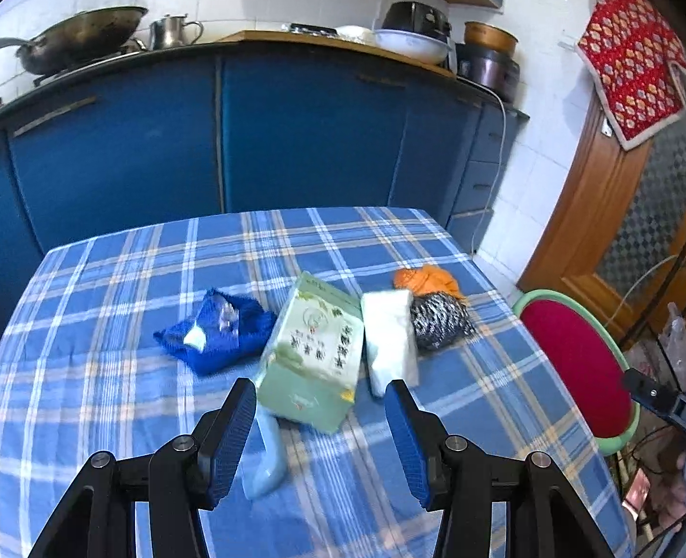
* **the green box seen at x=313, y=359-the steel scourer seen at x=441, y=318 closer to camera:** green box
* **the white packet seen at x=390, y=340-the orange wrapper seen at x=426, y=280 closer to camera:** white packet
* **the blue plaid table seen at x=89, y=412-pixel x=264, y=77 closer to camera:** blue plaid table seen at x=89, y=412
* **the pale blue tube seen at x=275, y=459-the blue crumpled bag seen at x=219, y=330 closer to camera:** pale blue tube
* **pixel x=210, y=311-pixel x=227, y=522 closer to camera:** pixel x=227, y=522
* **pixel x=179, y=132-pixel x=539, y=458 closer to camera:** pixel x=539, y=458
